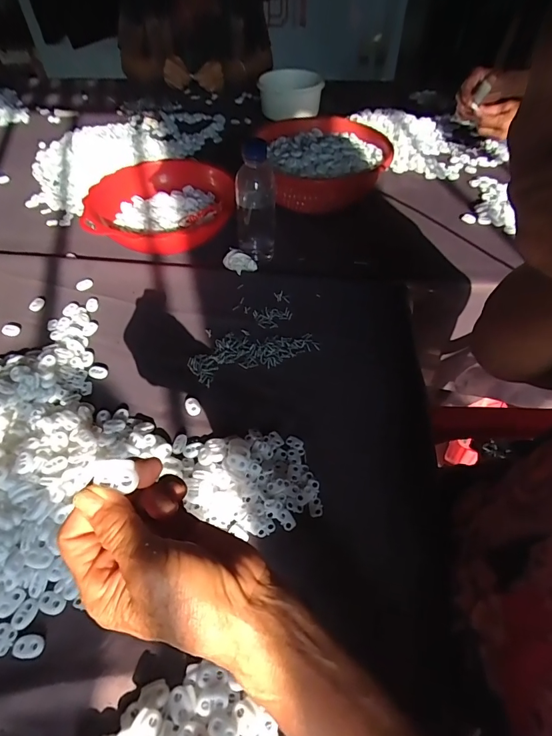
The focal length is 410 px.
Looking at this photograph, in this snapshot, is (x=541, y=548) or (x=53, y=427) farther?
(x=53, y=427)

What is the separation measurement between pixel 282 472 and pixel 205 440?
90mm

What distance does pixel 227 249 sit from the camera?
64.6 cm

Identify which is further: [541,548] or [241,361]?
[241,361]

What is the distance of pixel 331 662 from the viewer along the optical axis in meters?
0.215

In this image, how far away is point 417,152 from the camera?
0.832m

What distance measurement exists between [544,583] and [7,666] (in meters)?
0.381

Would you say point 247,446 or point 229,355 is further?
point 229,355

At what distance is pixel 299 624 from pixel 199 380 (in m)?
0.318

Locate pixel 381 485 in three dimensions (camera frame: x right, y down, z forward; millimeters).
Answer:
(109, 121, 421)

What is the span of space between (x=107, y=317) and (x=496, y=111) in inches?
31.19

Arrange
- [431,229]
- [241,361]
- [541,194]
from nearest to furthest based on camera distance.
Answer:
[541,194], [241,361], [431,229]

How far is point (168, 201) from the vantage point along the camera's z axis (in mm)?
719

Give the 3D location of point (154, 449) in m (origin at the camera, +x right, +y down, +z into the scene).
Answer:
(-0.124, 0.083, 0.417)

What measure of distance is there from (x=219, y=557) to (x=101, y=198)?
0.648 m

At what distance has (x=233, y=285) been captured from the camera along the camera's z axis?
23.69 inches

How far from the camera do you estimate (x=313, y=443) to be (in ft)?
1.463

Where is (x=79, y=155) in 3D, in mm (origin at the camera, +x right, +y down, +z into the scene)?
(-405, -438, 841)

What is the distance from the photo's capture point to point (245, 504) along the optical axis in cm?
38.8

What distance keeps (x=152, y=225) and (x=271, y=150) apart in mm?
262

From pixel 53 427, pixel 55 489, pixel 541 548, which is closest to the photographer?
pixel 541 548

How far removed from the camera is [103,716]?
29.5 cm

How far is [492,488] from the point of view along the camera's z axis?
1.108 ft
